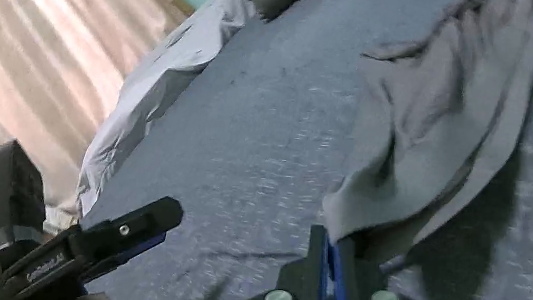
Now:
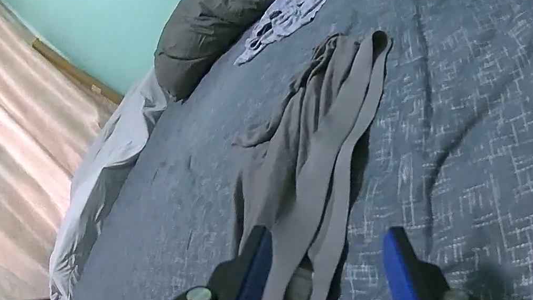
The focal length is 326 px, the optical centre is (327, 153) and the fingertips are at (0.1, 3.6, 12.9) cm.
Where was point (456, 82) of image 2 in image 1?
out of view
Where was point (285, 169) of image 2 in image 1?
[453, 77]
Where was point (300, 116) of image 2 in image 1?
[462, 38]
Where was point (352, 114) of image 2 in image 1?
[515, 52]
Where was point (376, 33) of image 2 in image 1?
out of view
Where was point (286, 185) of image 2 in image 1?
[454, 90]
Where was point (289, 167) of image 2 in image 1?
[455, 77]
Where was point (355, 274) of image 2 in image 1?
[528, 190]
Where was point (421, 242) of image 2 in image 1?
out of view
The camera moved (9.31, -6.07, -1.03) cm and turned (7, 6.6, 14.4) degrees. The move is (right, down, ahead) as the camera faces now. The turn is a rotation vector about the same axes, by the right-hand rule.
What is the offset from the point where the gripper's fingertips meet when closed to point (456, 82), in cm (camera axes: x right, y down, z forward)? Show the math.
In image 1: out of view, so can't triangulate
Estimated depth: about 22.1 cm
Right of the camera: about 9.4 cm
Down from the camera: about -5.1 cm
Offset = (right, down, depth) - fingertips = (9.4, -5.1, 22.1) - (0.1, 3.6, 12.9) = (9.3, -8.7, 9.2) cm
Between the fingers? no
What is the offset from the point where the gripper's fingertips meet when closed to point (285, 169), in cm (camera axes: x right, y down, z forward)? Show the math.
In image 1: (453, 77)
Lens distortion: noticeable, but triangulation still works here
With the camera's turn undone = (453, 77) rotated by (-7, -6.6, -14.4) degrees = (393, 97)
Disparity in x = 393 - 285 = 108 px
Pixels from centre = 393 - 327 = 66 px
Depth = (focal length * move right - pixels from centre * move ahead) / disparity = (326 * 9.31 - 66 * (-1.03)) / 108 = (3035.06 - (-67.98)) / 108 = 3103.04 / 108 = 28.7 cm
Right of the camera = (x - centre x) * depth / focal length = (285 - 327) * 28.7 / 326 = -3.7 cm
Down from the camera = (y - centre y) * depth / focal length = (169 - 153) * 28.7 / 326 = 1.4 cm
Offset = (right, down, depth) - fingertips = (-3.7, 1.4, 28.7) - (0.1, 3.6, 12.9) = (-3.8, -2.2, 15.8) cm
Between the fingers? no
